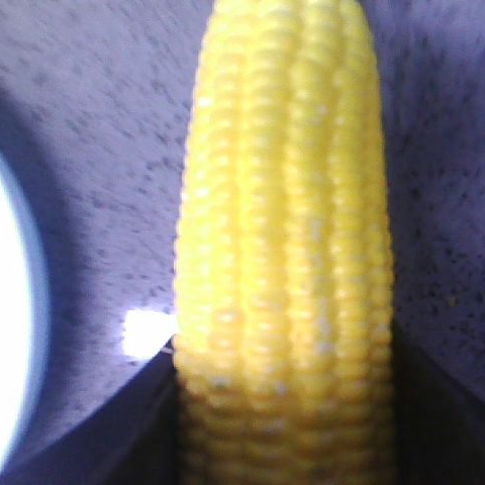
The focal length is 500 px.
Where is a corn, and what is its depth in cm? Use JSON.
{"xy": [284, 282], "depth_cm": 9.6}
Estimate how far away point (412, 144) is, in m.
0.147
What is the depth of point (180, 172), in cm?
16.3
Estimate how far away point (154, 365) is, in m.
0.099
